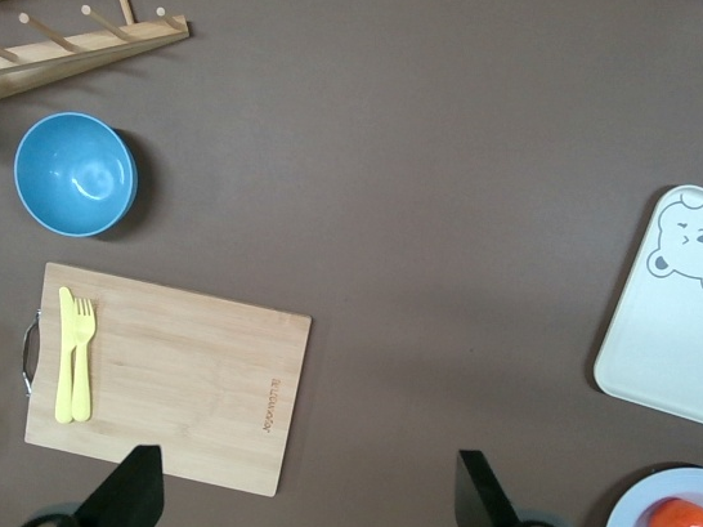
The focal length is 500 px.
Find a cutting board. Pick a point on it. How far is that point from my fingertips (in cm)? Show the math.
Where the fingertips would meet: pixel (310, 477), depth ≈ 16.4 cm
Cutting board: pixel (196, 373), depth ≈ 61.6 cm
Forward = object depth − fingertip depth = 61.6 − 16.4 = 45.2 cm
Right of the fingertips ≈ -16.9 cm
Down from the fingertips ≈ 4.2 cm
Distance = √(forward² + right² + down²) = √(45.2² + (-16.9)² + 4.2²) = 48.4 cm
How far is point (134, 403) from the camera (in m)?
0.625
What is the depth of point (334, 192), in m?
0.598
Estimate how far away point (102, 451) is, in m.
0.635
